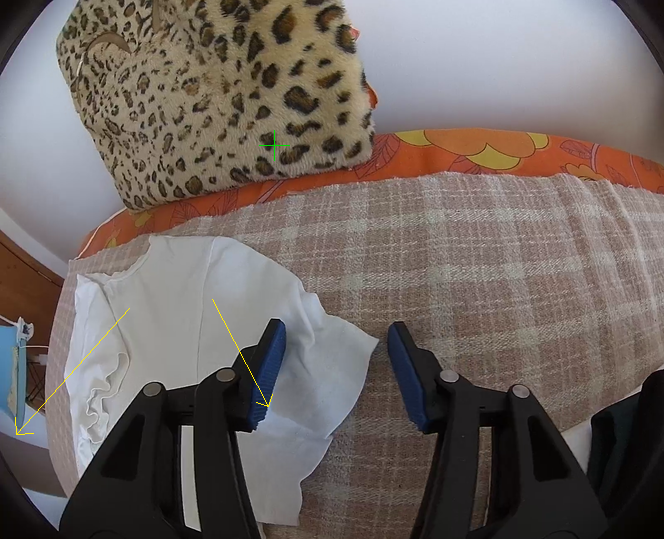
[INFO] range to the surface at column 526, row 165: 15 cm
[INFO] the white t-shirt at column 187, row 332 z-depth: 16 cm
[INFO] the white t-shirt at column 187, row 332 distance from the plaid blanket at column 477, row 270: 19 cm
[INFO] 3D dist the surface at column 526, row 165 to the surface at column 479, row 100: 10 cm
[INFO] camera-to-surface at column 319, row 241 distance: 16 cm
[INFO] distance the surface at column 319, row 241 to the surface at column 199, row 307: 10 cm
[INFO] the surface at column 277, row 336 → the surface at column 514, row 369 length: 12 cm
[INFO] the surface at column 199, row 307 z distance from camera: 17 cm
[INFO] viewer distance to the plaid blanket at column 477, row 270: 12 cm
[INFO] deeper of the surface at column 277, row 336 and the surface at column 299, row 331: The surface at column 299, row 331
